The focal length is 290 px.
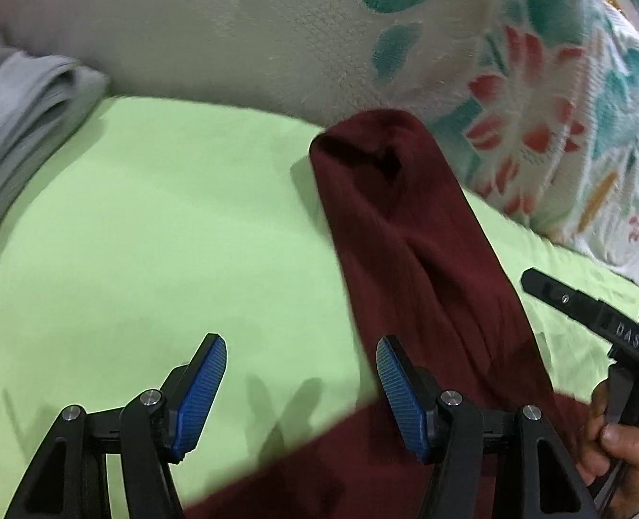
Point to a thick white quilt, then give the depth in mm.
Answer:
(474, 38), 157 mm

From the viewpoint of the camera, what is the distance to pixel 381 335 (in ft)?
0.529

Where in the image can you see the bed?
[155, 239]

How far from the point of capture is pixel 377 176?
18.7cm

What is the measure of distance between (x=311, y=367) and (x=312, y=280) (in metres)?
0.048

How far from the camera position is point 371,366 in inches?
6.15

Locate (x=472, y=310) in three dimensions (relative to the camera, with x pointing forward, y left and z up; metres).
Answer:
(0.164, -0.096, -0.031)

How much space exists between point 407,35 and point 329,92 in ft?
0.275

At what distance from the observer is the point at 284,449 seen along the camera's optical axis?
0.122 metres

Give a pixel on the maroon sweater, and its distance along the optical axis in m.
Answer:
(412,248), 0.174 m

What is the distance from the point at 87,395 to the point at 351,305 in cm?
15.4

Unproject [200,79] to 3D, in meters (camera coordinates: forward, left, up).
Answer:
(0.201, 0.099, 0.154)

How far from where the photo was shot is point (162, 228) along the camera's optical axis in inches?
5.86

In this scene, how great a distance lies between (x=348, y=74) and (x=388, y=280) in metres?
0.164

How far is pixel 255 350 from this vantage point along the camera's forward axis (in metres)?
0.141

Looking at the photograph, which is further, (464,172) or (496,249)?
(464,172)

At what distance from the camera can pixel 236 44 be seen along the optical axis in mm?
178

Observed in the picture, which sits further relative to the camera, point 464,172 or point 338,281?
point 464,172

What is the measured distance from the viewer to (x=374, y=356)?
0.158 metres

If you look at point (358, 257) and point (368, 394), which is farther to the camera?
point (358, 257)
